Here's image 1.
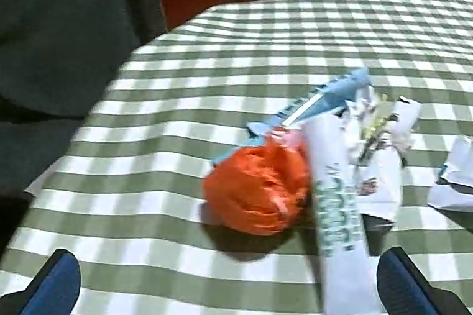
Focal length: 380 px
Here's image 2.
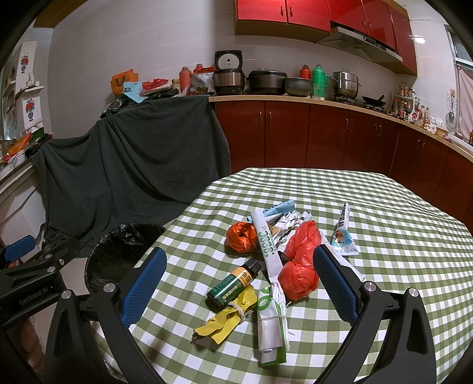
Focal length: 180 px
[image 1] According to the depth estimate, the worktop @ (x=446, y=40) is 32.2 cm from the camera.
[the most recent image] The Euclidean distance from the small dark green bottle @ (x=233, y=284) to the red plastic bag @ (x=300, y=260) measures 7.3 cm.
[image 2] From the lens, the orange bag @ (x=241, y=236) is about 23.2 cm away.
